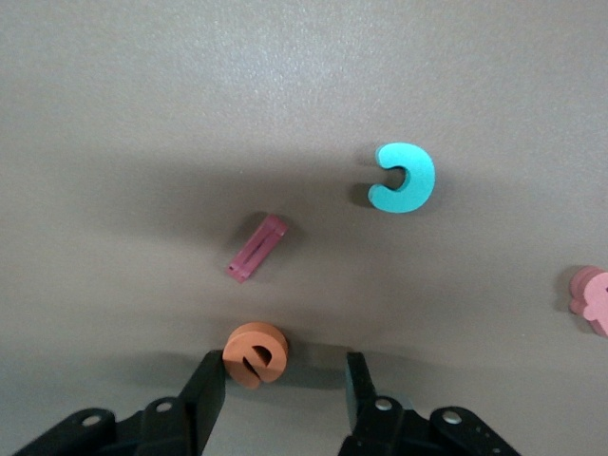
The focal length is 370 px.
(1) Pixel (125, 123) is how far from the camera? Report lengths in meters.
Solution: Approximately 0.128 m.
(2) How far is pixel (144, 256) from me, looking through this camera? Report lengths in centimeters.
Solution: Close to 14.1 cm.
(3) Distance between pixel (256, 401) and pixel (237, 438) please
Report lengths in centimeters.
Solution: That's roughly 2.2 cm.
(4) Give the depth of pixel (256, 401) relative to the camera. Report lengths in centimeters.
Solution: The depth is 15.9 cm.
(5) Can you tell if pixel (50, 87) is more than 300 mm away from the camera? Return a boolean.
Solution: False
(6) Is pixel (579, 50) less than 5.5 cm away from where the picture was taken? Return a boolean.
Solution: False
